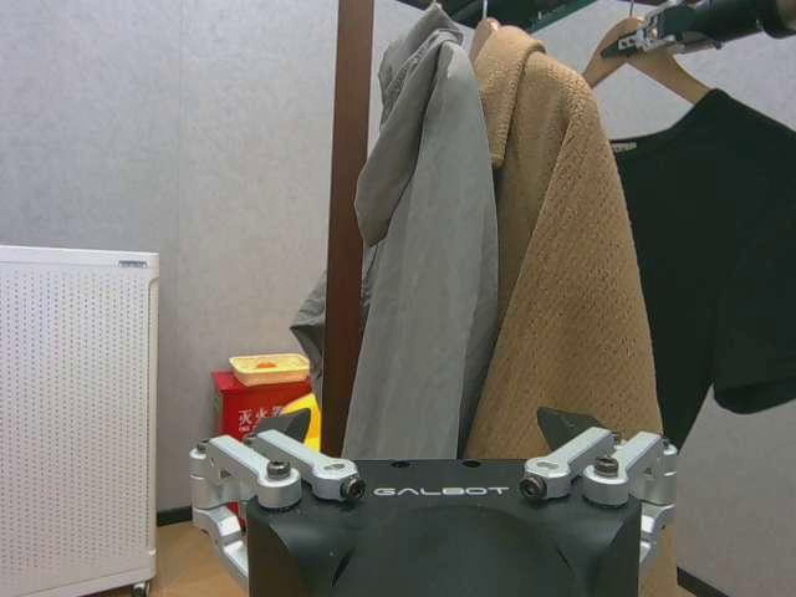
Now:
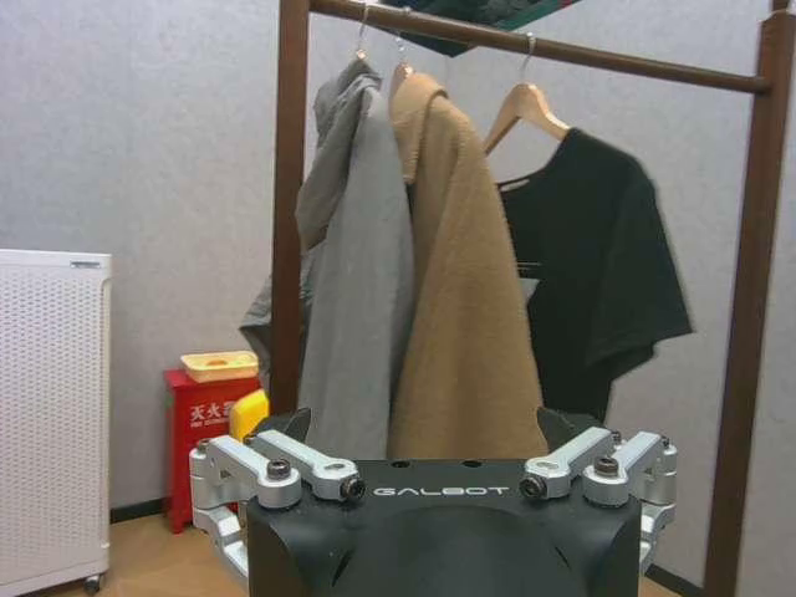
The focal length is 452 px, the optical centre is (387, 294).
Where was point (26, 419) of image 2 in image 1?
[76, 421]
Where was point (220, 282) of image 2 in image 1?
[269, 283]
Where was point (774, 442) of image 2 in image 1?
out of view
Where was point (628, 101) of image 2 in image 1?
[719, 80]
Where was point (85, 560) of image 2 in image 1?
[132, 566]
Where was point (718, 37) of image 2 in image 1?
out of view
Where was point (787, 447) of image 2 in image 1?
out of view
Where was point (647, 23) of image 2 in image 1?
out of view
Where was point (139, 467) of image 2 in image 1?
[187, 471]
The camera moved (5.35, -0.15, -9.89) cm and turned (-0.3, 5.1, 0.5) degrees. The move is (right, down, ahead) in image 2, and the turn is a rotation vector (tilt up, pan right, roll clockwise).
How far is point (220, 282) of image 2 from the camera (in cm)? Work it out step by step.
In image 1: (269, 283)
Lens distortion: small
With the camera's turn undone = (269, 283) rotated by (0.3, -5.1, -0.5) degrees = (225, 282)
Disparity in x = 225 − 220 = 5 px, too small to triangulate
Depth ≈ 167.6 cm
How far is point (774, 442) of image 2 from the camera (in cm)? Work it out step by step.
In image 1: out of view, so can't triangulate
Depth ≈ 127.8 cm
